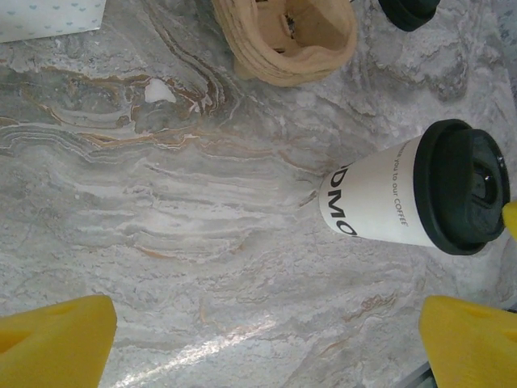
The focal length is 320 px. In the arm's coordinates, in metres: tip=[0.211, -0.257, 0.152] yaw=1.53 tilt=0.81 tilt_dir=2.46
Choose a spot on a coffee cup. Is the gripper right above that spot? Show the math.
Coffee cup: at (367, 202)
Where the gripper would land: (157, 279)
Error right in the image ≈ 0.133 m
Error up in the image ≈ 0.052 m
Image right, in the arm's axes = (cos(yaw), sin(yaw)) = (cos(1.53), sin(1.53)) = (0.041, 0.999)
Image up, in the arm's axes = (-sin(yaw), cos(yaw)) = (-0.999, 0.041)
Move = error right · image right + error up · image up = 0.133 · (0.041, 0.999) + 0.052 · (-0.999, 0.041) = (-0.046, 0.135) m
New position = tip + move = (0.211, -0.257) + (-0.046, 0.135) = (0.165, -0.122) m
Distance to move = √((-0.046)² + 0.135²) = 0.143 m
Lined up (within 0.02 m)? 0.143 ≥ 0.02, so no
